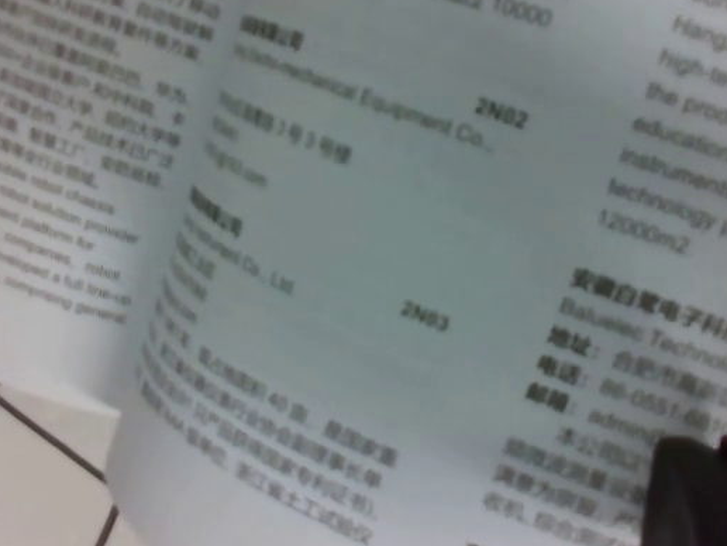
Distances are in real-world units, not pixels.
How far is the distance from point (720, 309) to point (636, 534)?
1.48 inches

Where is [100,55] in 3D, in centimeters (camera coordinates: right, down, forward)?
(-5.0, -4.2, 16.5)

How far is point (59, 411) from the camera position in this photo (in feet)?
0.737

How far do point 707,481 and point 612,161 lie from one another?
1.93 inches

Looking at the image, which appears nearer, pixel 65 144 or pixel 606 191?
pixel 606 191

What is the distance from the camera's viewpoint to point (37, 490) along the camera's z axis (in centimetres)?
23.1

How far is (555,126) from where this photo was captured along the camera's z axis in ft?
0.420

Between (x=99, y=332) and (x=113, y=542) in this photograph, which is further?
(x=113, y=542)

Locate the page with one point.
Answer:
(389, 198)

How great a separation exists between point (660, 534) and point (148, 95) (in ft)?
0.384

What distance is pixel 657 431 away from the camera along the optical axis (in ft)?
0.431

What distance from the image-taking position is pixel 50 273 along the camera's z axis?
17.6cm

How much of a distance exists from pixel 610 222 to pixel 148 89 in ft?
0.295

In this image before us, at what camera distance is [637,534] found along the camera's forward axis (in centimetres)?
13.4

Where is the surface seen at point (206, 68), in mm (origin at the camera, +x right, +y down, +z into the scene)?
(-29, -38, 160)

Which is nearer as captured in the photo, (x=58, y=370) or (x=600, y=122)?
(x=600, y=122)

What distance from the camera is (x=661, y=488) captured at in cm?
11.2

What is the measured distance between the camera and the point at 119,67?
16.5cm
